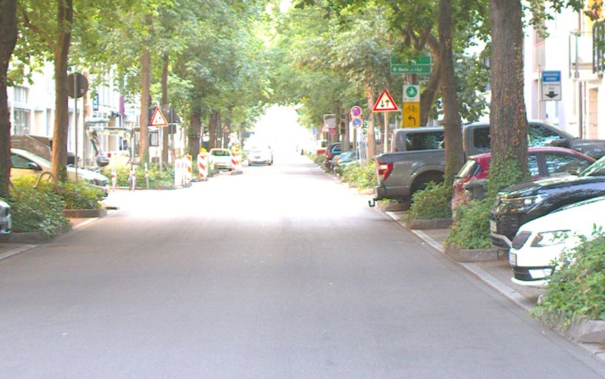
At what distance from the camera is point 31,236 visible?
110 feet

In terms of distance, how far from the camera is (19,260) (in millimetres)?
28388

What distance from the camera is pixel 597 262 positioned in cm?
1737

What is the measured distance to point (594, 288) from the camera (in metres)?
15.9

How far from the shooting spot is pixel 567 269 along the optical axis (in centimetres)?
1752

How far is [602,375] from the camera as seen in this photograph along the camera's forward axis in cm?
1379

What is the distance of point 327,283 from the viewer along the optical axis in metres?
22.5

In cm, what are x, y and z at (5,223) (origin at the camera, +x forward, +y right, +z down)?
(3143, -478, 54)

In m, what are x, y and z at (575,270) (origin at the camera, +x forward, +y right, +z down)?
(19.05, 2.65, 0.79)

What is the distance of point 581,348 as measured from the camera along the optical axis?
15.8 meters

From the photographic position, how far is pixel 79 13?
45265mm

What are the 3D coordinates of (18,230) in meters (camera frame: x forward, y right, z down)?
(31.65, -4.61, 0.66)

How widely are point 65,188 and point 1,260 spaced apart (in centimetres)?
1015
